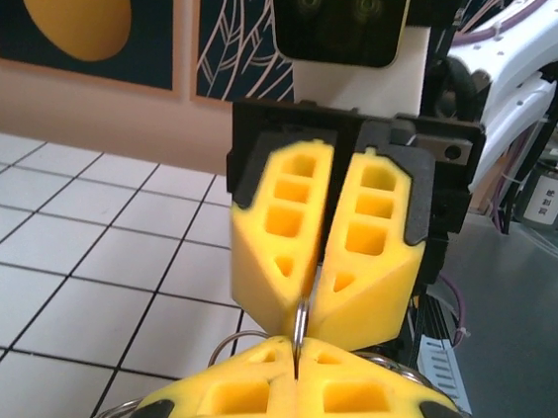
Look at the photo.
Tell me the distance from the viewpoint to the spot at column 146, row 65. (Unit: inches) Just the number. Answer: 26.4
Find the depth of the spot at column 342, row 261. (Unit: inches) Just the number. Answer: 3.9
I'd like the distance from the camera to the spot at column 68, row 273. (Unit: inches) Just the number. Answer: 17.5
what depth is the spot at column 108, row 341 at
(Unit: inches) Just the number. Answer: 14.9
